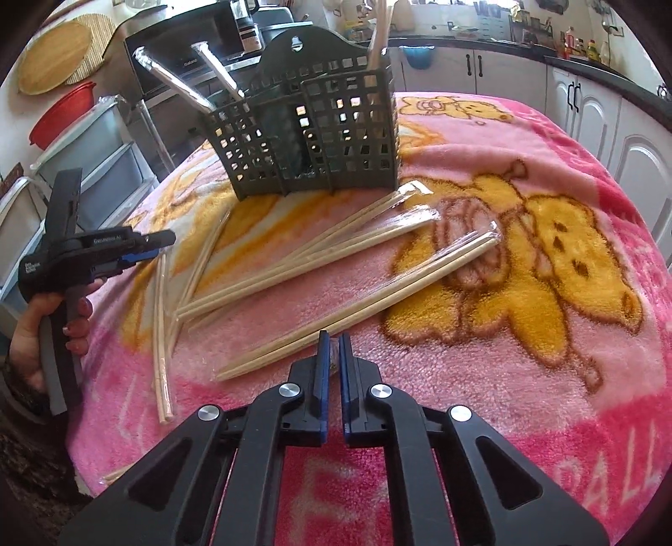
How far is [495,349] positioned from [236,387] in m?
0.14

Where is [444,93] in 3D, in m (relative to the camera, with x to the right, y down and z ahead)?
(0.256, -0.421, 0.444)

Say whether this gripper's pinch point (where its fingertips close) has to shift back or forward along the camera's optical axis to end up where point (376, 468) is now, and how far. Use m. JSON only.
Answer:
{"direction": "back", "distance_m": 0.042}

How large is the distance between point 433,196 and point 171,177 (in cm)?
51.9

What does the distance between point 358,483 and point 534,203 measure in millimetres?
239

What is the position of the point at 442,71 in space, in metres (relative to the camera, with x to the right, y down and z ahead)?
(0.580, -1.086, 0.951)

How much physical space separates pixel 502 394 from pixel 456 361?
30 mm

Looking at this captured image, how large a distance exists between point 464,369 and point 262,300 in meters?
0.13

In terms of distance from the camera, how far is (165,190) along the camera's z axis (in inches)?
15.49

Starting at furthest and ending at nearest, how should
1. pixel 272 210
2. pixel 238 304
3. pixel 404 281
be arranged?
pixel 272 210 → pixel 238 304 → pixel 404 281

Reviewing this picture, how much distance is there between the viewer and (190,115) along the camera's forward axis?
941 mm

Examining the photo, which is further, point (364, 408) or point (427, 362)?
point (427, 362)

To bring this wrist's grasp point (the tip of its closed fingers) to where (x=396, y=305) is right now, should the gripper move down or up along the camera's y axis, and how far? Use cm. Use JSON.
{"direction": "up", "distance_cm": 2.0}

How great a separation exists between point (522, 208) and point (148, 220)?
475 mm

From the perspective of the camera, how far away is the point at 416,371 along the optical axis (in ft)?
0.37

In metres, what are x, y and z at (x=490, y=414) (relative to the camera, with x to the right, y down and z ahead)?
(0.072, 0.063, 0.089)

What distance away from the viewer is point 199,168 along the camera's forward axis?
406mm

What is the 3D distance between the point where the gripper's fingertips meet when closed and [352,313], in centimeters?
2.2

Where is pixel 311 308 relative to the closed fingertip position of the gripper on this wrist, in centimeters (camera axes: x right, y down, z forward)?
(-1.4, -1.7, 2.3)

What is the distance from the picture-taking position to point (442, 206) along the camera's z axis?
0.609 ft

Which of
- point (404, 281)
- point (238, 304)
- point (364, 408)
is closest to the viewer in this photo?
point (364, 408)

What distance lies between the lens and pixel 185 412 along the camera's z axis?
12.1 centimetres

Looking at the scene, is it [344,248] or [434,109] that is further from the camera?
[434,109]

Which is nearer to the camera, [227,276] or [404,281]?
[404,281]

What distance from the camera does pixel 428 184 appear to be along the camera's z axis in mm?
209

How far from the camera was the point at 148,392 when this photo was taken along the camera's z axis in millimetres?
134

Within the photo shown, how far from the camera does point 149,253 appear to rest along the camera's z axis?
0.22m
